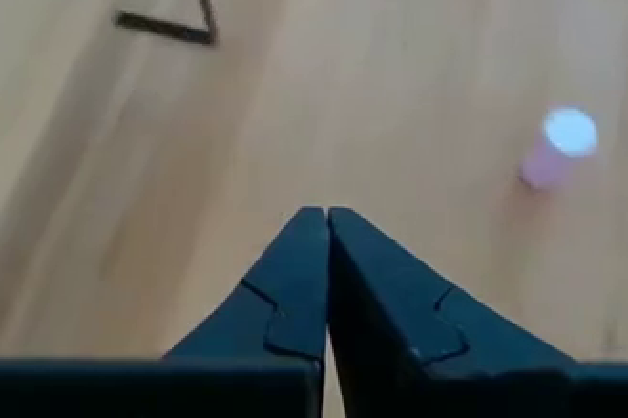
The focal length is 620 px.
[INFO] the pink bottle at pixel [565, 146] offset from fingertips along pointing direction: 207 mm.
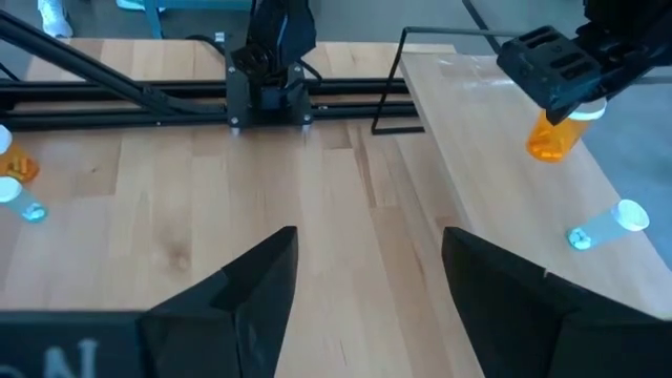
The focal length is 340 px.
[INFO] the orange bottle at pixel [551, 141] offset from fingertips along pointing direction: 226 mm.
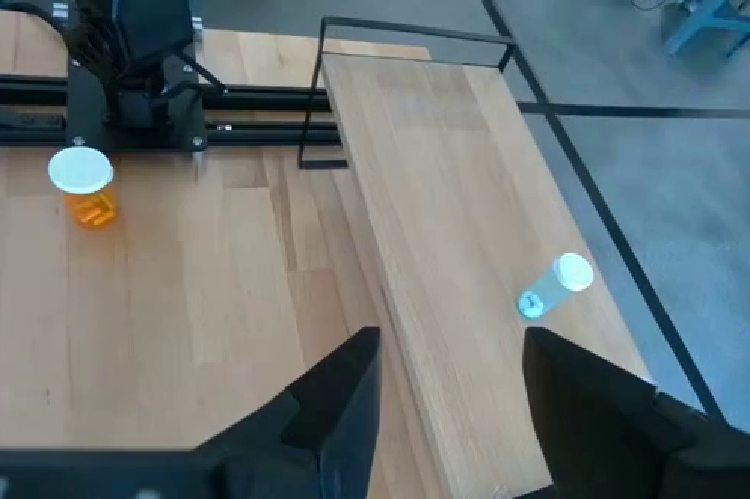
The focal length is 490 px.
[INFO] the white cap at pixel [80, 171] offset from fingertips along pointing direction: 311 mm.
